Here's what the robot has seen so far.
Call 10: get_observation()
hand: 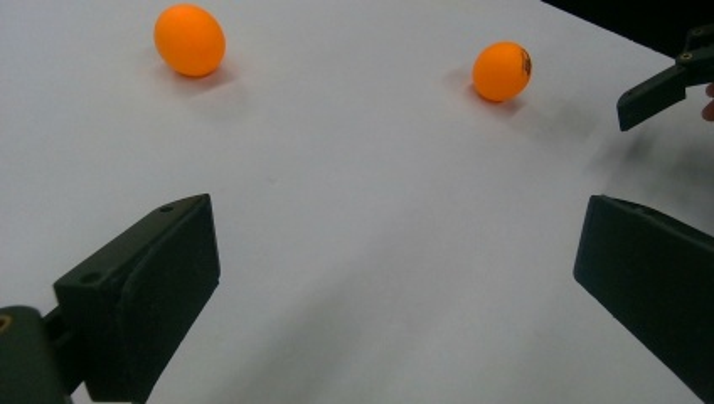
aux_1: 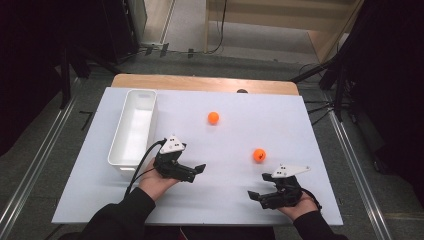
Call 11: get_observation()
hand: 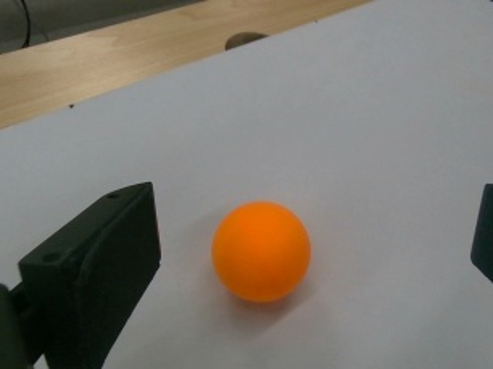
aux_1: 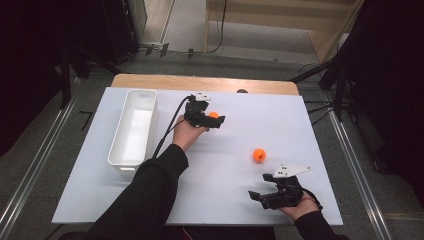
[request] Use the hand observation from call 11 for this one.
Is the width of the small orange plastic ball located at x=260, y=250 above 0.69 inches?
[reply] yes
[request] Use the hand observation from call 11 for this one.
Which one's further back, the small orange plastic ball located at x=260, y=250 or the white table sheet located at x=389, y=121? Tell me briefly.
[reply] Probably the white table sheet.
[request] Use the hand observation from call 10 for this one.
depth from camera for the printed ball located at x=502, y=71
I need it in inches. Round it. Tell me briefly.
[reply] About 10 inches from the camera.
